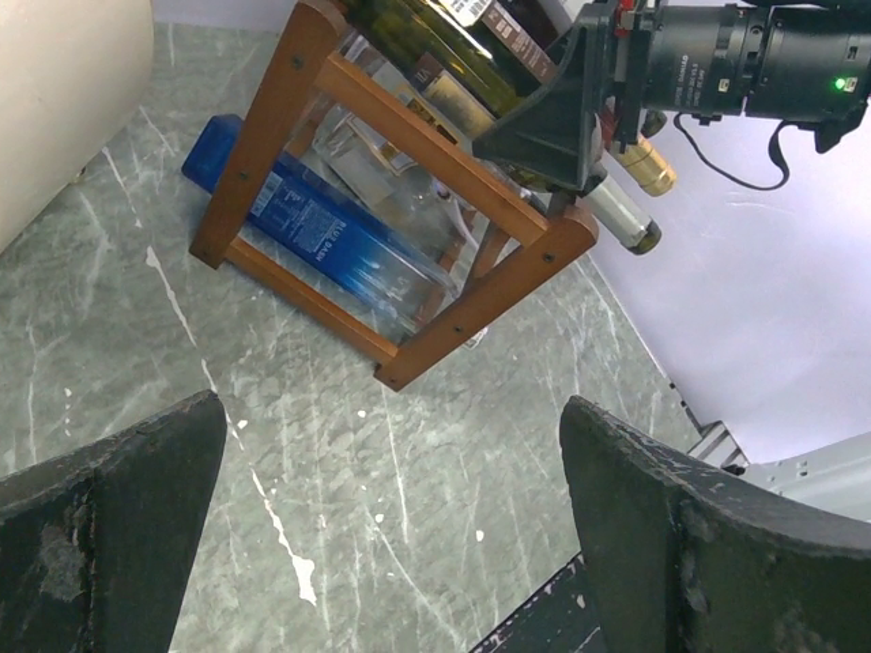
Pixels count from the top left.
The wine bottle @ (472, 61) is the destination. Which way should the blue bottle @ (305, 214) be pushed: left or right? right
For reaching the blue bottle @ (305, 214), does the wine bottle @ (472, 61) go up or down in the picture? down
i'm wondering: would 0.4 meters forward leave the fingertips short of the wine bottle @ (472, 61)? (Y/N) N
